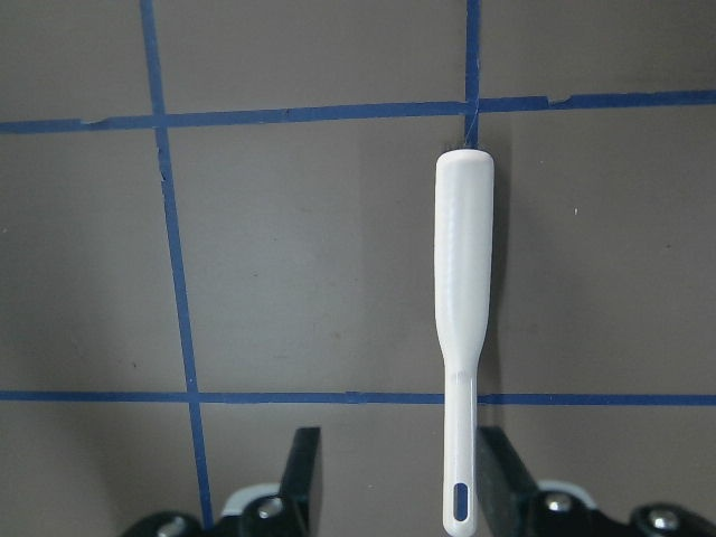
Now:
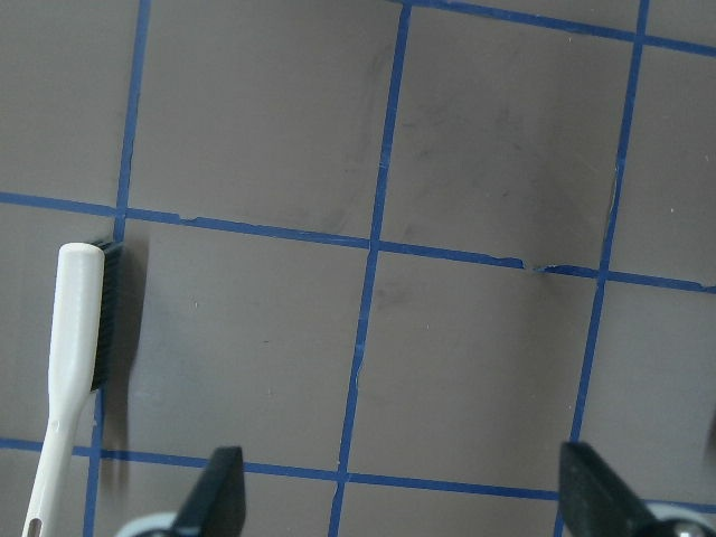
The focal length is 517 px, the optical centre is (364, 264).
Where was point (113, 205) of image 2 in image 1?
[461, 99]
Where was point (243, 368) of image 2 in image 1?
[640, 283]
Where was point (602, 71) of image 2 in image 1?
out of view
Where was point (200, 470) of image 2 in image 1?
[591, 408]
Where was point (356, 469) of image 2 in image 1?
out of view
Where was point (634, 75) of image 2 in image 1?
out of view
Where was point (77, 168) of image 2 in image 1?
[412, 58]
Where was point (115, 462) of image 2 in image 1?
[491, 408]
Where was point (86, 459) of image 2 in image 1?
hidden
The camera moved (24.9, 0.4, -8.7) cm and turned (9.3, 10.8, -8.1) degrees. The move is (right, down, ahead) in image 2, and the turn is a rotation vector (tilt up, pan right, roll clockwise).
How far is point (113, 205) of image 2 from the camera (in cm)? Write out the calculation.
Same point in image 1: (461, 99)
Lens distortion: small
With the camera's turn undone = (461, 99) rotated by (-9.3, -10.8, 8.1) degrees = (376, 198)
Disparity in x = 376 - 113 = 263 px
Pixels from centre = 376 - 364 = 12 px
Depth = (focal length · move right - pixels from centre · move ahead) / disparity = (517 · 24.9 - 12 · (-8.7)) / 263 = (12873.3 - (-104.4)) / 263 = 12977.7 / 263 = 49.3 cm
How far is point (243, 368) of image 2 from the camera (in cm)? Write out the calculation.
Same point in image 1: (640, 283)
Lens distortion: small
With the camera's turn undone = (640, 283) rotated by (-9.3, -10.8, 8.1) degrees = (519, 394)
Disparity in x = 519 - 243 = 276 px
Pixels from centre = 519 - 364 = 155 px
Depth = (focal length · move right - pixels from centre · move ahead) / disparity = (517 · 24.9 - 155 · (-8.7)) / 276 = (12873.3 - (-1348.5)) / 276 = 14221.8 / 276 = 51.5 cm
